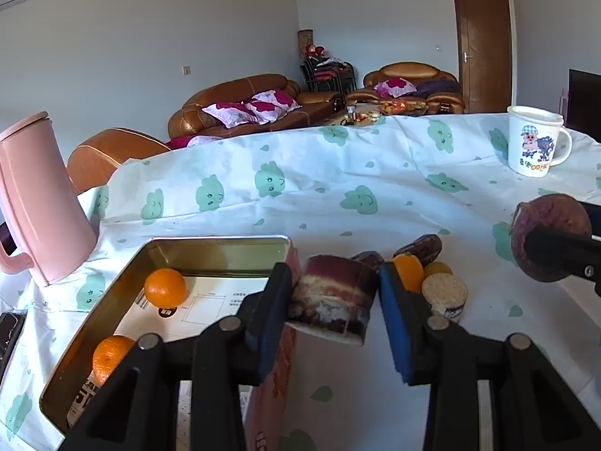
- width of the short striped cylinder less than 44 millimeters? (yes/no)
= Yes.
- vertically in the picture, does the pink tin at (x=274, y=390) go down or up to reach the short striped cylinder?
= up
